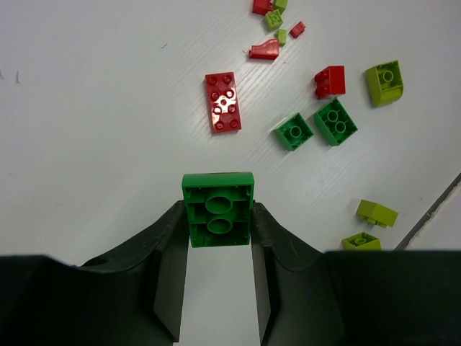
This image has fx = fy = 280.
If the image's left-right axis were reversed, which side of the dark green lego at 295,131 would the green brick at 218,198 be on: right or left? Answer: right
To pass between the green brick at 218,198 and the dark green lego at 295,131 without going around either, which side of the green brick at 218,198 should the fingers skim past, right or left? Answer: right
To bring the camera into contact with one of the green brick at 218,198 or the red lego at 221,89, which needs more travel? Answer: the red lego
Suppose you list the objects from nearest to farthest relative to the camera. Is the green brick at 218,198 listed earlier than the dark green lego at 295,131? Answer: yes
